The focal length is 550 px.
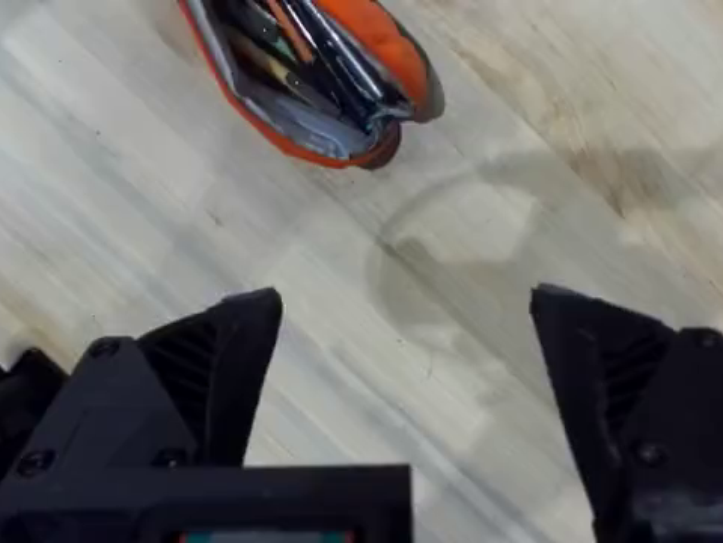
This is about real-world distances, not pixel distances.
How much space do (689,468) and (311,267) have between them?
13.86 inches

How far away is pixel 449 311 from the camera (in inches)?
16.29

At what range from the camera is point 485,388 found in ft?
1.380

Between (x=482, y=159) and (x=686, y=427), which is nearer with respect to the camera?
(x=686, y=427)

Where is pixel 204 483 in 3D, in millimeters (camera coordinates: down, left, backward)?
(38, 28, -100)

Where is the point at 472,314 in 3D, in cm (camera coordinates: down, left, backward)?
(3.2, -8.4, -41.1)

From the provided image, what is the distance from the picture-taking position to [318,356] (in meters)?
0.444

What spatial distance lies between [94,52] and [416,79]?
0.828ft

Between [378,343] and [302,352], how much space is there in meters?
0.063

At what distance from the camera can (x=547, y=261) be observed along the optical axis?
0.391m

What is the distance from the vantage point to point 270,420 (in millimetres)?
464

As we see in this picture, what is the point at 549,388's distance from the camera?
1.353ft

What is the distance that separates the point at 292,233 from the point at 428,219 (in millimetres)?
104

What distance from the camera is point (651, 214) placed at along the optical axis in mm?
369

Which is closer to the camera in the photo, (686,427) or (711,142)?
(686,427)

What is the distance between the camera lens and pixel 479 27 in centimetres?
36.7

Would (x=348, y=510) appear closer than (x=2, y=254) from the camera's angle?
Yes

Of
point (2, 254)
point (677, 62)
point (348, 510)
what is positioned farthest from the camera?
point (2, 254)

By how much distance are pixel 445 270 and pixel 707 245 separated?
0.601 feet

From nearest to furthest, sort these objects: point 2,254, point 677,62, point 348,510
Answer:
point 348,510, point 677,62, point 2,254

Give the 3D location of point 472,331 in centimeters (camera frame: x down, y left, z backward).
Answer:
(4.5, -8.4, -41.3)

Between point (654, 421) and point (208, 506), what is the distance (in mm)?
83

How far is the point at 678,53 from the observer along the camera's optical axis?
34.5cm
